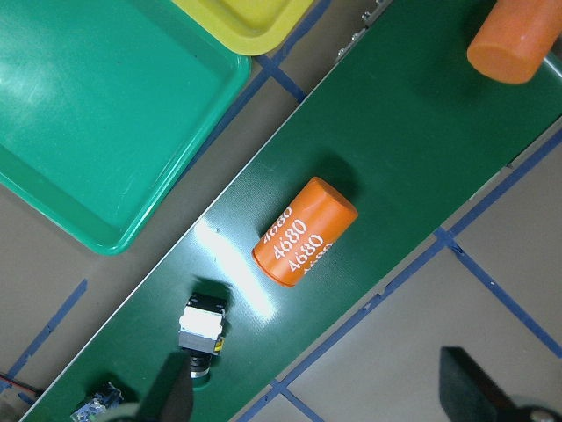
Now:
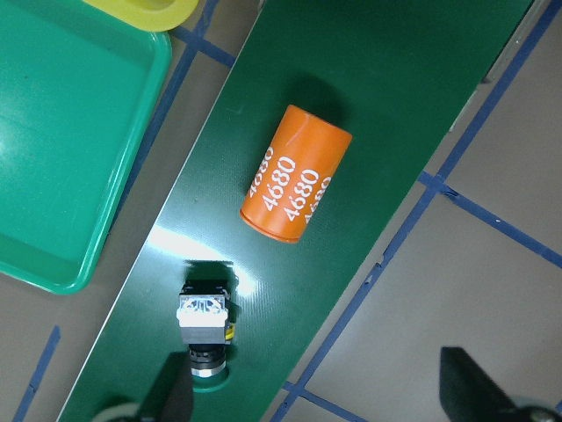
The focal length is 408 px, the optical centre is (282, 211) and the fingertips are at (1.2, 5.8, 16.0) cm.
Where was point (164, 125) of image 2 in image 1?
[225, 131]
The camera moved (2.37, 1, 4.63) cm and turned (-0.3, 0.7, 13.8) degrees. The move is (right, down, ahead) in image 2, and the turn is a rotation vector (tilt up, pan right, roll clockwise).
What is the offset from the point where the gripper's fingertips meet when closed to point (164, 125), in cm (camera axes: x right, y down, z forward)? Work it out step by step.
In image 1: (225, 131)
Lens distortion: small
Corrected for the turn = (225, 131) rotated by (0.3, -0.7, -13.8) degrees = (202, 145)
Shift in x = 202 − 164 = 38 px
Pixels from centre = 202 − 282 = -80 px
Depth = (focal length × move right − pixels from centre × move ahead) / shift = (408 × 2.37 − (-80) × 4.63) / 38 = (966.96 − (-370.4)) / 38 = 1337.36 / 38 = 35.2 cm
Right of the camera = (x − centre x) × depth / focal length = (164 − 282) × 35.2 / 408 = -10.2 cm
Down from the camera = (y − centre y) × depth / focal length = (125 − 211) × 35.2 / 408 = -7.4 cm
Offset = (right, down, depth) − fingertips = (-10.2, -7.4, 35.2) − (1.2, 5.8, 16.0) = (-11.4, -13.2, 19.2) cm
If I closed now, would that point be between the fingertips? no
